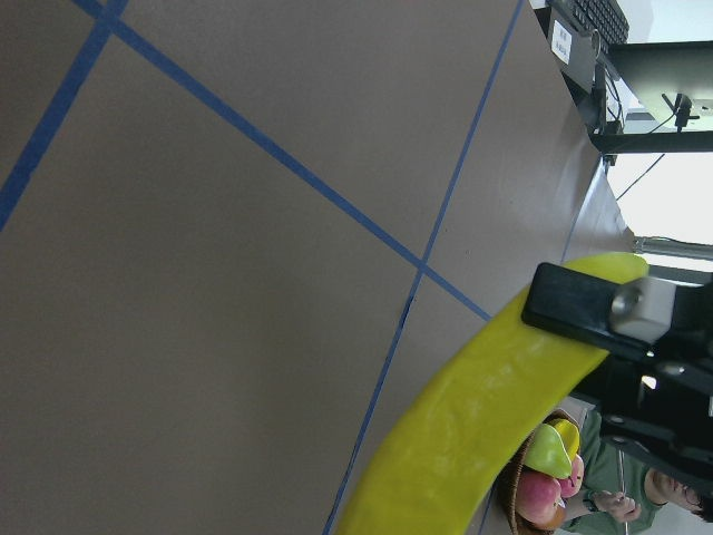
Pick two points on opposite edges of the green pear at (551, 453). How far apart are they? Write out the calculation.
Actual size ≈ 6.4 cm
Opposite edges: (544, 472), (559, 435)
Apparent size = √((559 − 544)² + (472 − 435)²) = 40 px
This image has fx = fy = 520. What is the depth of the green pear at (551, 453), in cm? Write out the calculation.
Depth = focal length × actual size / apparent size = 520 × 6.4 / 40 = 83.2 cm
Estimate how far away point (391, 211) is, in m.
0.538
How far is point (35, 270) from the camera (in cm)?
30.0
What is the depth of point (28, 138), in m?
0.287
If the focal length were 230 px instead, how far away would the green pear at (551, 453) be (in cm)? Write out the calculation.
Depth = focal length × actual size / apparent size = 230 × 6.4 / 40 = 36.8 cm
